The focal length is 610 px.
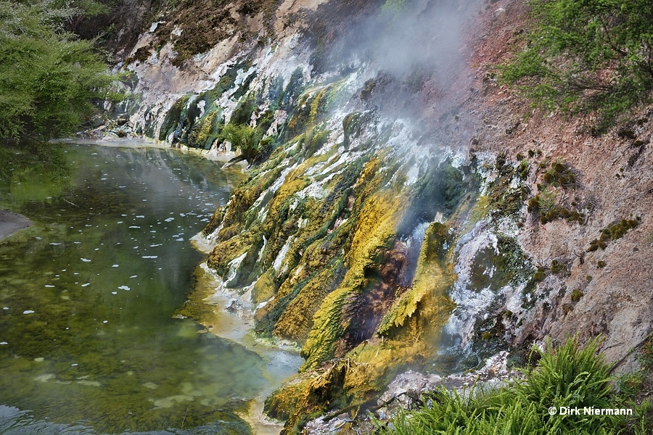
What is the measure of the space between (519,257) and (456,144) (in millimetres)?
3124

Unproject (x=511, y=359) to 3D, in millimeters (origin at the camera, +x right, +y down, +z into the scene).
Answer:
(2297, 1758, 7500)

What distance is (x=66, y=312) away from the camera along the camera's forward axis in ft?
39.2

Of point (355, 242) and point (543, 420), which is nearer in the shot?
point (543, 420)

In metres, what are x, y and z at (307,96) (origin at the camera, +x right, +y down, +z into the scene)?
(-0.70, -4.57, 22.88)

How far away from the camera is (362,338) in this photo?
966 centimetres

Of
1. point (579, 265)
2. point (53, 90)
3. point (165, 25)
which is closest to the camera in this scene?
point (579, 265)

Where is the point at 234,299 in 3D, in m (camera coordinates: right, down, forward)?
(-1.98, 1.76, 13.03)

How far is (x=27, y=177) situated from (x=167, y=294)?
560 inches

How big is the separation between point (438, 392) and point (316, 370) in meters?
2.87

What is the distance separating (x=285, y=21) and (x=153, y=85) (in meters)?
9.55

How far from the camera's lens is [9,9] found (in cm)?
1998

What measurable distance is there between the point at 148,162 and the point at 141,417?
21248 millimetres

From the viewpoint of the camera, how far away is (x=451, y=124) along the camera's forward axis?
37.8 ft

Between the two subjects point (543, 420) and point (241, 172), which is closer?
point (543, 420)

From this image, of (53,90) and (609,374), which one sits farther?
(53,90)

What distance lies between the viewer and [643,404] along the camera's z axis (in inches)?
211

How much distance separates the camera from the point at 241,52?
1273 inches

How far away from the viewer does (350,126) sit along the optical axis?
1510 cm

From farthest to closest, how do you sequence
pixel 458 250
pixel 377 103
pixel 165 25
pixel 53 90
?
pixel 165 25 > pixel 53 90 > pixel 377 103 > pixel 458 250

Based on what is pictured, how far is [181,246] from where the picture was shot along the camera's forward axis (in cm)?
1628

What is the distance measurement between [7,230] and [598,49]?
53.5 feet

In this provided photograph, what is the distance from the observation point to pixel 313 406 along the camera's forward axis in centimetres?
816
